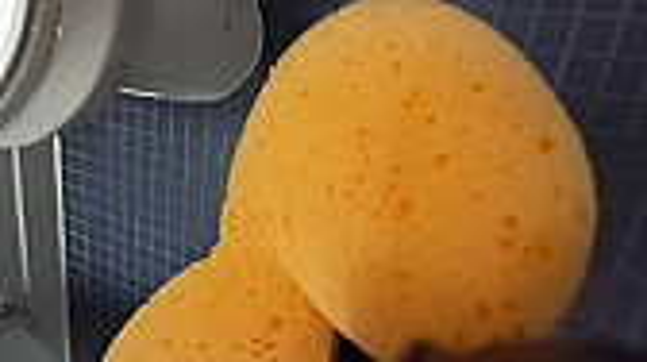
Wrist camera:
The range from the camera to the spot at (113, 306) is 1024 millimetres.
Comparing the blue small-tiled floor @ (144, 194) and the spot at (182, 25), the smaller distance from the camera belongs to the spot at (182, 25).
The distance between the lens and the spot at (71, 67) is 313 millimetres.
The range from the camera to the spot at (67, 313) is 1127 millimetres.
